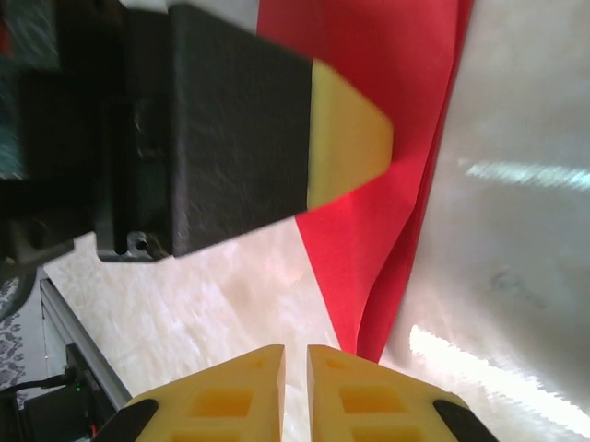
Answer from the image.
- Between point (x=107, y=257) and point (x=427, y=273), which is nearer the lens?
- point (x=107, y=257)
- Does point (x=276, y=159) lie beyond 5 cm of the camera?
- yes
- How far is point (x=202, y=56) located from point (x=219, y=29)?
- 0.6 cm
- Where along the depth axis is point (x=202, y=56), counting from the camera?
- 6.5 cm
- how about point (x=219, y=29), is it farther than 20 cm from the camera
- no
